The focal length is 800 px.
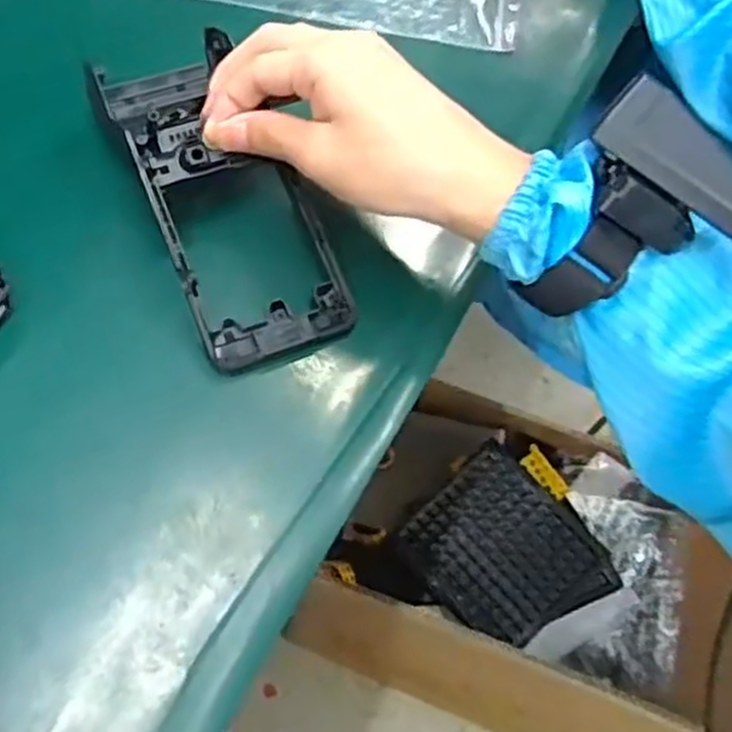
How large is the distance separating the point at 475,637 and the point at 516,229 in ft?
1.68

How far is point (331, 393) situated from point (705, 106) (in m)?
0.33

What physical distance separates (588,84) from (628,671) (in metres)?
0.61

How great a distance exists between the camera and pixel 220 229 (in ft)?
1.28

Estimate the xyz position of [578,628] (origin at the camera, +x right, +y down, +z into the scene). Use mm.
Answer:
(206, 261, 895)

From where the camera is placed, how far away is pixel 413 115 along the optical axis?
0.33 meters

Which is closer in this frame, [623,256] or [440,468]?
[623,256]

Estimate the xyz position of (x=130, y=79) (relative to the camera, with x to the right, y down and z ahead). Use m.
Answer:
(-0.128, -0.157, 0.411)

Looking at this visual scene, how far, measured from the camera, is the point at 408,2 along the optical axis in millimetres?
495

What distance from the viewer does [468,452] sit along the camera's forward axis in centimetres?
94.8

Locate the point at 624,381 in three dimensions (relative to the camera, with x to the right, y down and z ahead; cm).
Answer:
(9.7, 0.4, 33.6)

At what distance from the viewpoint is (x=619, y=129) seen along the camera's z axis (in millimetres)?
310

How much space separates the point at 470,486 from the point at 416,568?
0.340 ft

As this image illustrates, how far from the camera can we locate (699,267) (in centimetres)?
32.9

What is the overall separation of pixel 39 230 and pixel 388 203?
0.550 ft

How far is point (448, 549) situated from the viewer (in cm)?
88.9

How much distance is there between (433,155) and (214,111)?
4.20 inches

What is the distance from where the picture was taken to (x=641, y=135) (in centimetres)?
31.1

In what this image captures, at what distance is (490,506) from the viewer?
89.8 cm
